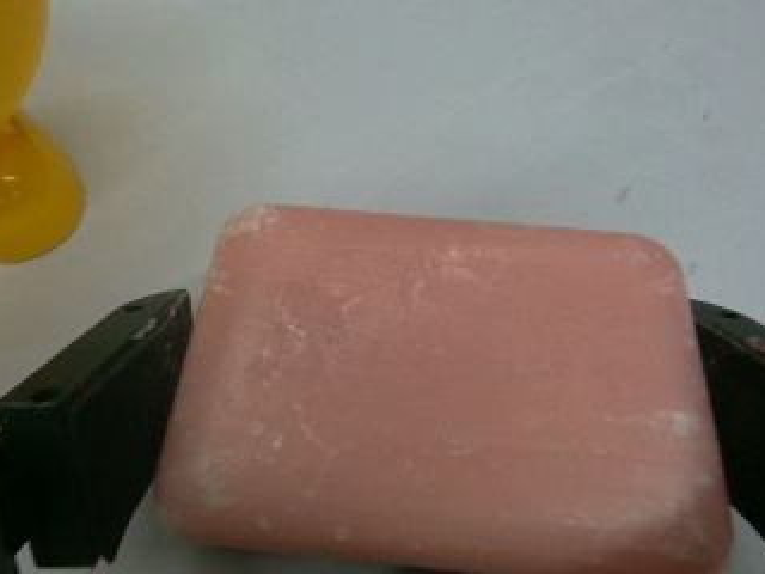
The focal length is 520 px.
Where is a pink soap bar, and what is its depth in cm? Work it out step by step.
Location: (441, 417)
Edges: (186, 373), (708, 415)
Apparent size = √((708 − 186)² + (415 − 373)²) = 524 px
True size ≈ 7.0 cm
Distance = focal length × true size ÷ apparent size = 520 × 7.0 ÷ 524 = 6.9 cm
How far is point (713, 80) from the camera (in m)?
0.138
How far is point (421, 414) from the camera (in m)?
0.067
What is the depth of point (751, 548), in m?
0.077
